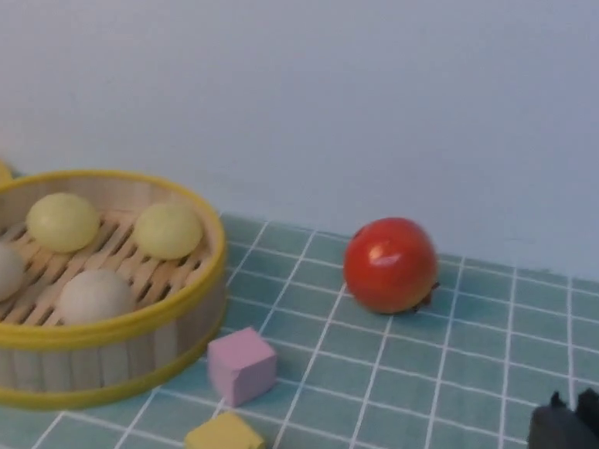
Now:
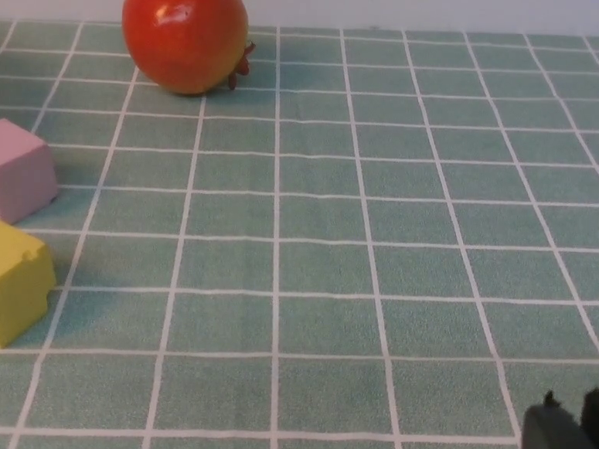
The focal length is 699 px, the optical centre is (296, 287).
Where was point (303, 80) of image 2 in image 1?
[474, 312]
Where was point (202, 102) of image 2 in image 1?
[390, 320]
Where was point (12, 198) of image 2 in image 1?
[243, 389]
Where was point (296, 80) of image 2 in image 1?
[468, 311]
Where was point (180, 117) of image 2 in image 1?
[370, 332]
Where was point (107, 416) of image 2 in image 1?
out of view
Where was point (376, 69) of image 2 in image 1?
[537, 312]
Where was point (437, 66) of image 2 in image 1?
[593, 318]
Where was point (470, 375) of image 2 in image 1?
out of view
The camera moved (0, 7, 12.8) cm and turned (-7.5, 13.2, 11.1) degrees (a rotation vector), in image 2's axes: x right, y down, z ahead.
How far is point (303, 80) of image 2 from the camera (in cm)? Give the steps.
Match in image 1: (474, 312)
Lens distortion: small
Corrected for the turn = (474, 312) rotated by (7.5, -13.2, -11.1) degrees = (303, 203)
Shift in y = 203 − 80 = 123 px
Pixels from centre = 203 − 287 = -84 px
Depth = (focal length × move down − pixels from centre × move ahead) / shift = (699 × 7 − (-84) × 12.8) / 123 = (4893 − (-1075.2)) / 123 = 5968.2 / 123 = 48.5 cm
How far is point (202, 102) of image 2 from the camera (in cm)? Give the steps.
Match in image 1: (390, 320)
Lens distortion: small
Corrected for the turn = (390, 320) rotated by (7.5, -13.2, -11.1) degrees = (225, 225)
Shift in y = 225 − 102 = 123 px
Pixels from centre = 225 − 287 = -62 px
Depth = (focal length × move down − pixels from centre × move ahead) / shift = (699 × 7 − (-62) × 12.8) / 123 = (4893 − (-793.6)) / 123 = 5686.6 / 123 = 46.2 cm
